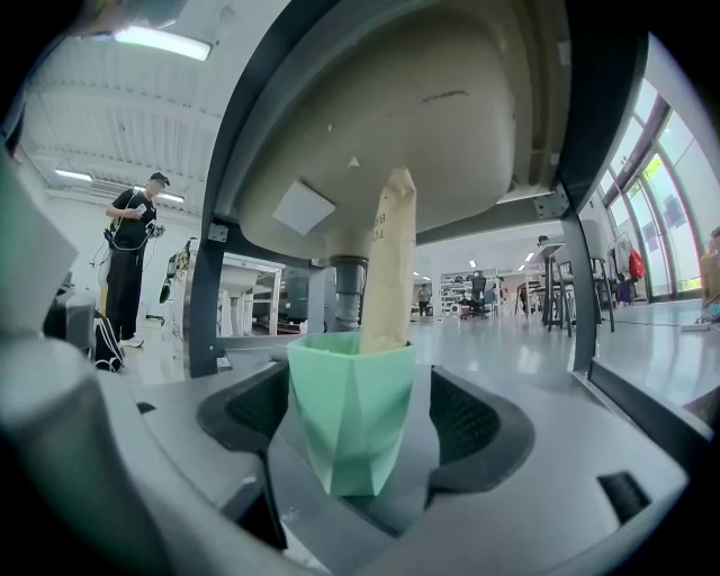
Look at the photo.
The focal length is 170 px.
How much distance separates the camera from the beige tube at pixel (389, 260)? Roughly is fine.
Approximately 9 centimetres.
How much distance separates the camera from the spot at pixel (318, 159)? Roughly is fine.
Approximately 13 centimetres.
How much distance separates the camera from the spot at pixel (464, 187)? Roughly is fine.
Approximately 15 centimetres.
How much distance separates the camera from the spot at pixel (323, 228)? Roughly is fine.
Approximately 22 centimetres.
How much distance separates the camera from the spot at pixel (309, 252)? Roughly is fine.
Approximately 34 centimetres.
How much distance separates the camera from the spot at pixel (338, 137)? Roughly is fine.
Approximately 11 centimetres.
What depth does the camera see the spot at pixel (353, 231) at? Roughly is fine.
Around 22 centimetres.
